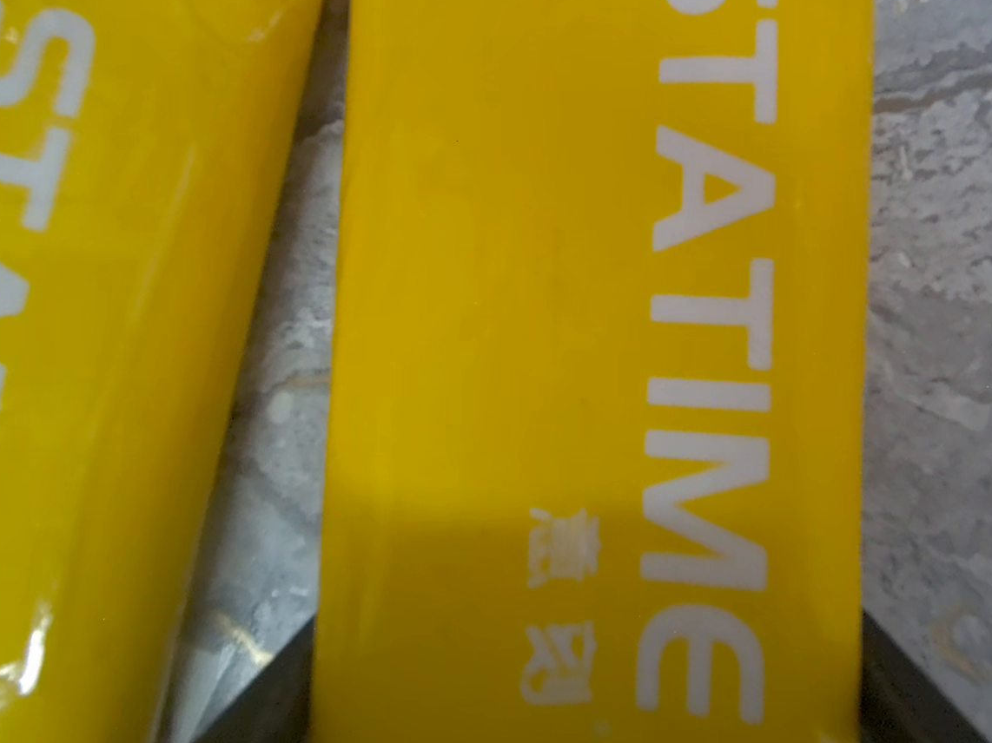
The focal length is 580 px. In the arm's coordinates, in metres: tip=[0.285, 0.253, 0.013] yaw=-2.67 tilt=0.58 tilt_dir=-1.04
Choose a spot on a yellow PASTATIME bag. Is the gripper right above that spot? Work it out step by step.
Yellow PASTATIME bag: at (644, 156)
Going straight down, the gripper lands at: (583, 620)
Offset right in the image ≈ 0.008 m
Offset up in the image ≈ 0.064 m
Image right, in the arm's axes = (cos(yaw), sin(yaw)) = (cos(-2.67), sin(-2.67)) = (-0.891, -0.454)
Image up, in the arm's axes = (-sin(yaw), cos(yaw)) = (0.454, -0.891)
Move = offset right · image right + offset up · image up = 0.008 · (-0.891, -0.454) + 0.064 · (0.454, -0.891) = (0.022, -0.061) m
New position = tip + move = (0.285, 0.253) + (0.022, -0.061) = (0.307, 0.192) m
Distance to move = √(0.022² + (-0.061)²) = 0.065 m
Lined up (within 0.02 m)? 0.065 ≥ 0.02, so no
